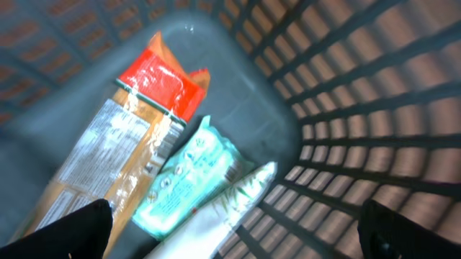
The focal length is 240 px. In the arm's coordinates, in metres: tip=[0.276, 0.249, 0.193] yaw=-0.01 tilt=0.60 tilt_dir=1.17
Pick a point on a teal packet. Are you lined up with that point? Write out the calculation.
Teal packet: pixel (207, 165)
Spot straight below the gripper: (193, 175)
Gap right in the image ≈ 0.014 m
Gap up in the image ≈ 0.009 m
Image right, in the arm's axes = (cos(yaw), sin(yaw)) = (cos(-0.01), sin(-0.01)) = (1.000, -0.010)
Image up, in the arm's axes = (-sin(yaw), cos(yaw)) = (0.010, 1.000)
Move = gap right × image right + gap up × image up = 0.014 × (1.000, -0.010) + 0.009 × (0.010, 1.000) = (0.014, 0.009) m
Target = tip + move = (0.276, 0.249) + (0.014, 0.009) = (0.290, 0.258) m
Length of the move = √(0.014² + 0.009²) = 0.017 m
Lined up (within 0.02 m)? 0.017 < 0.02, so yes
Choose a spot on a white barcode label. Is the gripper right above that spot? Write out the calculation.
White barcode label: pixel (162, 152)
Spot straight below the gripper: (193, 175)
Gap right in the image ≈ -0.030 m
Gap up in the image ≈ 0.023 m
Image right, in the arm's axes = (cos(yaw), sin(yaw)) = (cos(-0.01), sin(-0.01)) = (1.000, -0.010)
Image up, in the arm's axes = (-sin(yaw), cos(yaw)) = (0.010, 1.000)
Move = gap right × image right + gap up × image up = -0.030 × (1.000, -0.010) + 0.023 × (0.010, 1.000) = (-0.030, 0.023) m
Target = tip + move = (0.276, 0.249) + (-0.030, 0.023) = (0.246, 0.272) m
Length of the move = √((-0.030)² + 0.023²) = 0.038 m
Lined up (within 0.02 m)? 0.038 ≥ 0.02, so no
